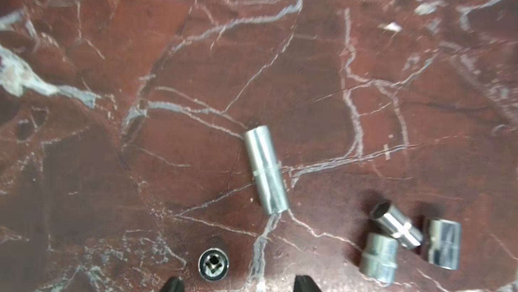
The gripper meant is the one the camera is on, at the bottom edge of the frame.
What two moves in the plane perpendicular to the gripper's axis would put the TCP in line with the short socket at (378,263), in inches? The gripper should go 3.1 inches to the right and 1.1 inches down.
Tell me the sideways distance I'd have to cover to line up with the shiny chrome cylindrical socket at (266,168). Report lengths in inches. It's 0.6 inches to the right.
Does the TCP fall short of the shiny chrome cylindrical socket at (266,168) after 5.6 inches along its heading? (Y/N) N
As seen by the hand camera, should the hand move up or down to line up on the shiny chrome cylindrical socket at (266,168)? Nudge it up.
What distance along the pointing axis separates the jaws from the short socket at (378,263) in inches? Roughly 1.3 inches ahead of the tips.
